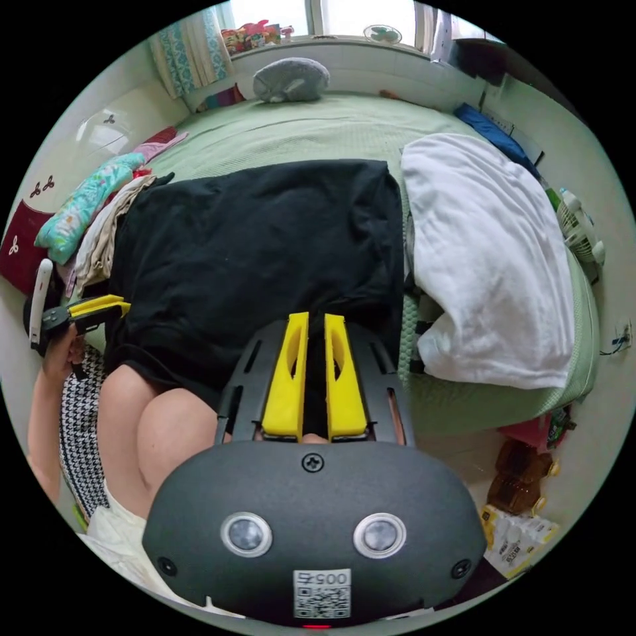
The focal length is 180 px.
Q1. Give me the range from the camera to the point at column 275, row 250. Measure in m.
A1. 0.198 metres

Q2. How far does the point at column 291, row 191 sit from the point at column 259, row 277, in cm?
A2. 14.6 centimetres

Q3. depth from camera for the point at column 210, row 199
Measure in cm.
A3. 24.4 centimetres

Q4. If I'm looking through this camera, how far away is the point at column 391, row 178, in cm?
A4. 20.6 centimetres

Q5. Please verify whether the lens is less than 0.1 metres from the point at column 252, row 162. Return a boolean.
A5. false

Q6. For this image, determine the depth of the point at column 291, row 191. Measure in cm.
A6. 22.7 centimetres

